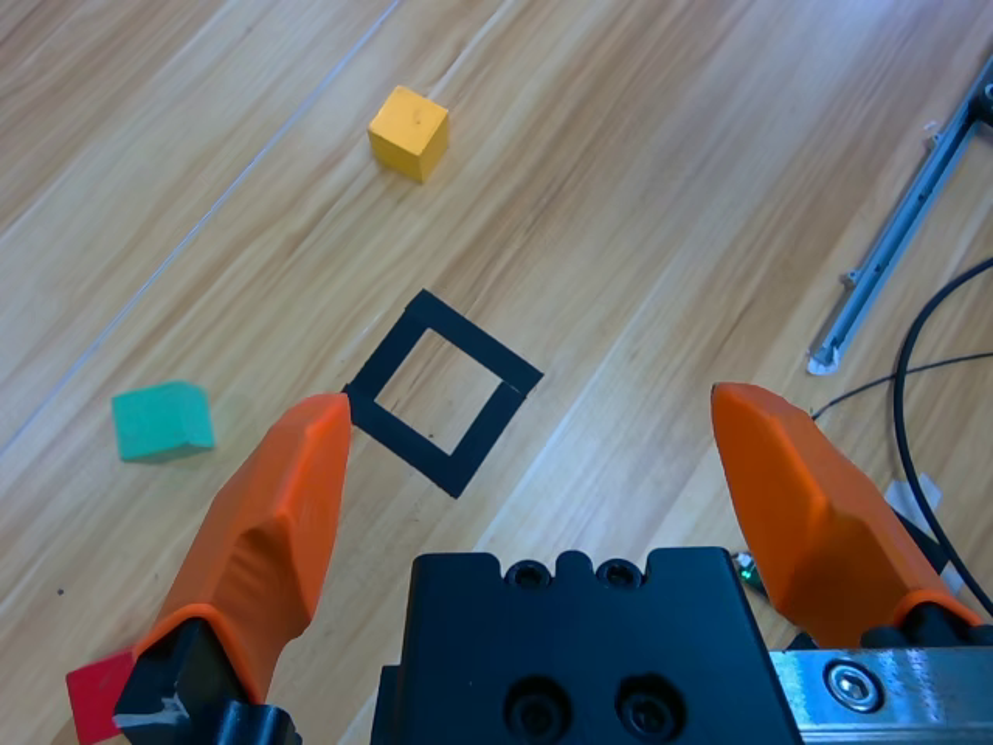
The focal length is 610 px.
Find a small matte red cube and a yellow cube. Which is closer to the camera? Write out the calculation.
Small matte red cube: at (95, 686), depth: about 34.6 cm
Yellow cube: at (408, 131), depth: about 40.0 cm
Comparison: 34.6 < 40.0
Closer: small matte red cube
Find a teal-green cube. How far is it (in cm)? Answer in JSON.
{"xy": [160, 419], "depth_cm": 35.7}
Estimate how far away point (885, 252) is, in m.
0.430
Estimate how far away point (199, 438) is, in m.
0.371
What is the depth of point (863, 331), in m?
0.428
